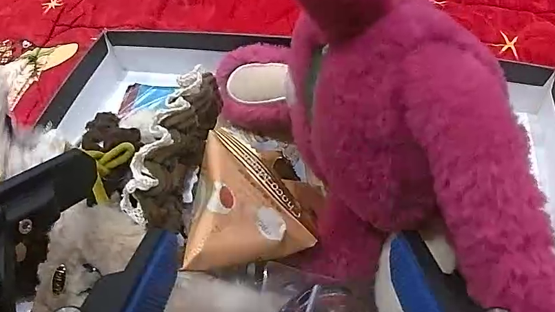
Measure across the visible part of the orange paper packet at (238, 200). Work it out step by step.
True size ≈ 4.7 cm
Edges: (196, 192), (313, 217)
Size in pixels = √((313 - 196)² + (217 - 192)²) = 120 px
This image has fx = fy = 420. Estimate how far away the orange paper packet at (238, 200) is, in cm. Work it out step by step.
Depth = focal length × true size / size in pixels = 420 × 4.7 / 120 = 16.4 cm
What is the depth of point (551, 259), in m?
0.079
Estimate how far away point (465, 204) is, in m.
0.091
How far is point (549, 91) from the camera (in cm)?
22.1
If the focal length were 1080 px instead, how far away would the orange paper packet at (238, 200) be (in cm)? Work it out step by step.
Depth = focal length × true size / size in pixels = 1080 × 4.7 / 120 = 42.3 cm
